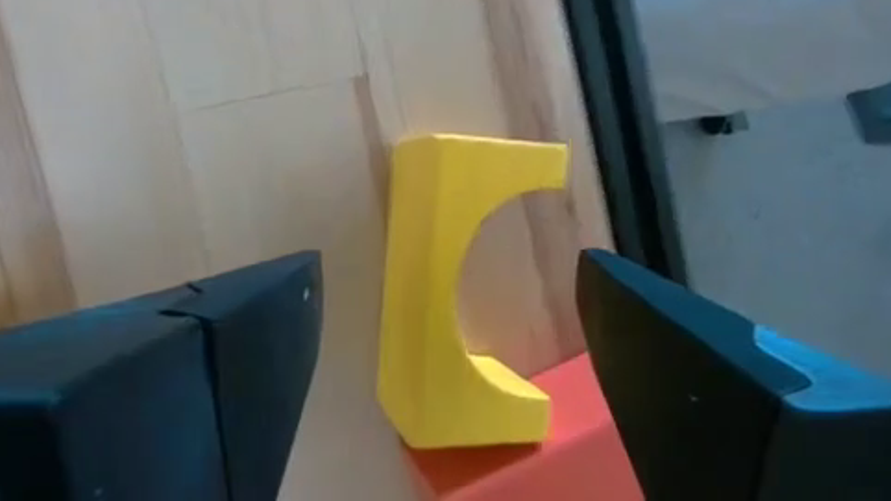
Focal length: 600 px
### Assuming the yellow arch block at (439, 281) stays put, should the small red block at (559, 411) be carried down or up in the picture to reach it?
up

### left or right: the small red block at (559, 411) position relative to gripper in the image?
right

